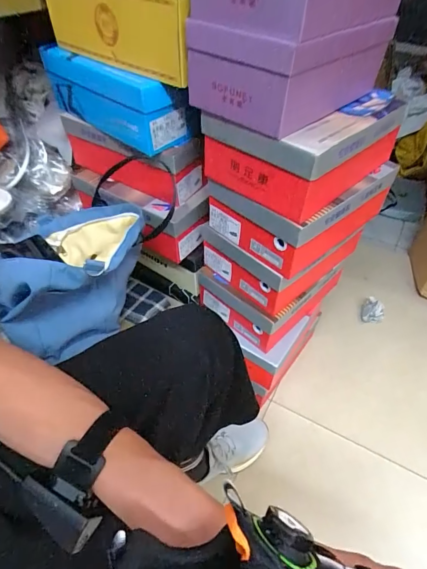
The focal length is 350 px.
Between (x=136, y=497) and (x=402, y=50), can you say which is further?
(x=402, y=50)

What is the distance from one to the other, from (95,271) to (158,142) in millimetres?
250

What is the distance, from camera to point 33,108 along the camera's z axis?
2.725ft

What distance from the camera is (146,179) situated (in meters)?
0.697

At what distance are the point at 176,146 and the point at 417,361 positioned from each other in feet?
2.964

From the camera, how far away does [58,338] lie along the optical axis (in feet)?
2.033

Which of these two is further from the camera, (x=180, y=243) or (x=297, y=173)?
(x=180, y=243)

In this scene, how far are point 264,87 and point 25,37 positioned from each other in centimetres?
55.4

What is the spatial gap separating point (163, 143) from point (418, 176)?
1.453 m

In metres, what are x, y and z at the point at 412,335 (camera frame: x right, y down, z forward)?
(0.610, 0.157, 1.086)

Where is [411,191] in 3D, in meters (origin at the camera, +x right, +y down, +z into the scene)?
(0.911, -0.429, 1.627)

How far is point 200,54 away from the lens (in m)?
0.477

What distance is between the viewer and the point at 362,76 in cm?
53.5

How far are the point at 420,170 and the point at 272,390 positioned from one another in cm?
130.2

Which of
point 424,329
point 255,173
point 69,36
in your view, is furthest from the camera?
point 424,329

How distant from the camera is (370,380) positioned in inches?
38.17

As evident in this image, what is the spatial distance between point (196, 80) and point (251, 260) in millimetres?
303

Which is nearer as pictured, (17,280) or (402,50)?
(17,280)

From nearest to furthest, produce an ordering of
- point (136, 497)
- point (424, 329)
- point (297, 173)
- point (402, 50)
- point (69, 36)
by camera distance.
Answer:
point (136, 497)
point (297, 173)
point (69, 36)
point (424, 329)
point (402, 50)

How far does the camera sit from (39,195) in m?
0.817

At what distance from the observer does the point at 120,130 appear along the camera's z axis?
0.666 meters

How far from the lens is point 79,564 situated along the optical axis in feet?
1.249

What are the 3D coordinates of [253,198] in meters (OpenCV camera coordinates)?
(0.064, -0.136, 0.559)
